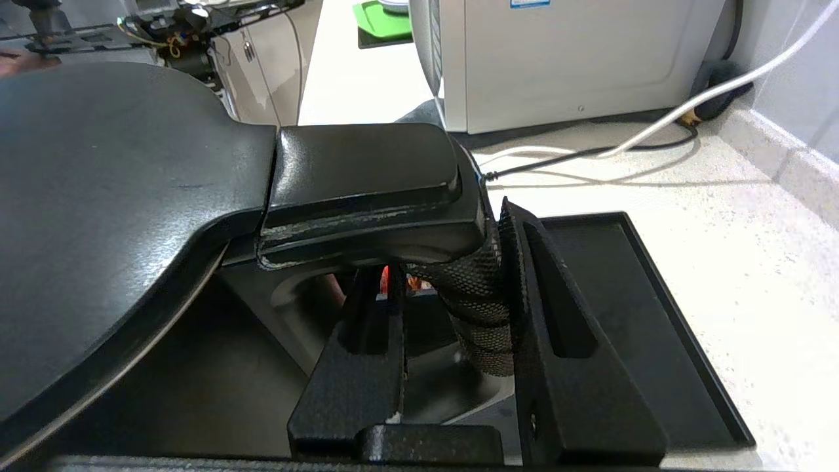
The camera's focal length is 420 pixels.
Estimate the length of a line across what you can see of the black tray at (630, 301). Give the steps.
Physical span ≈ 24.1 cm
Edge pixels: (582, 216), (713, 447)
Apparent span = √((713 − 582)² + (447 − 216)²) = 266 px
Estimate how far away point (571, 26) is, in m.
0.478
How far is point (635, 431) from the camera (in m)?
0.064
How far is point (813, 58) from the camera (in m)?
0.443
